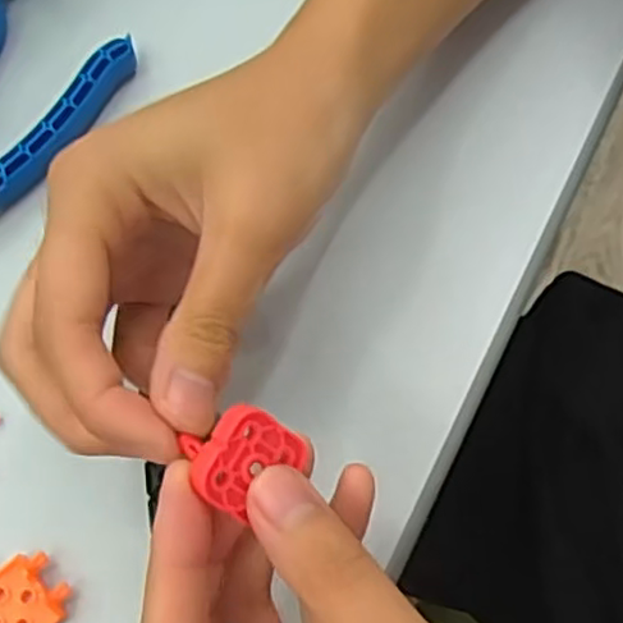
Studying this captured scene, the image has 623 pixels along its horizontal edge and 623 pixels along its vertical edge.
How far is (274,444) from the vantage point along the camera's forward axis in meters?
0.198

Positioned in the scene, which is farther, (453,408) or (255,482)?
(453,408)

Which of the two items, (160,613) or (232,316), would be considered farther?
(232,316)

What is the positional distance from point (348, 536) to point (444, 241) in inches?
6.11

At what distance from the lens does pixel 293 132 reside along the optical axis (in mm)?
221

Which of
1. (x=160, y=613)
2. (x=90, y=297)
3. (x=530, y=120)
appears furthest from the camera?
(x=530, y=120)

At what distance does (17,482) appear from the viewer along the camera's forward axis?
0.268m

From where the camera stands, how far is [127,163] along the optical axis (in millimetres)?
206

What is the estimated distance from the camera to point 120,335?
0.246 meters

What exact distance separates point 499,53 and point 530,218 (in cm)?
7.3

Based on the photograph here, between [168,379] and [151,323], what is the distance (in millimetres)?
54

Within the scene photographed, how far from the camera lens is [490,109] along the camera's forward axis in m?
0.330

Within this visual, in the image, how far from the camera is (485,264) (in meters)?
0.310

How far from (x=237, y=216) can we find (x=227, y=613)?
0.105 metres

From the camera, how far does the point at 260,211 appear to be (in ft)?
0.681

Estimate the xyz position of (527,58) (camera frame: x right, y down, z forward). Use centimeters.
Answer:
(8.7, -10.2, 33.8)

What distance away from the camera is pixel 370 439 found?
0.925ft

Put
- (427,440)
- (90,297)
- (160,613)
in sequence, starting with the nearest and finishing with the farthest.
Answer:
1. (160,613)
2. (90,297)
3. (427,440)

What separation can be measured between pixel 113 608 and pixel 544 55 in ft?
0.886

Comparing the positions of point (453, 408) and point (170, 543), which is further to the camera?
point (453, 408)

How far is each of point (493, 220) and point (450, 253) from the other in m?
0.022

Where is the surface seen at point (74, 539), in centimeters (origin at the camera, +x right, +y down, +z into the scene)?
(-7.9, 7.6, 26.2)

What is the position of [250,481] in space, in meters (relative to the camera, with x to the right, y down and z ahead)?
(-0.015, 0.041, 0.193)
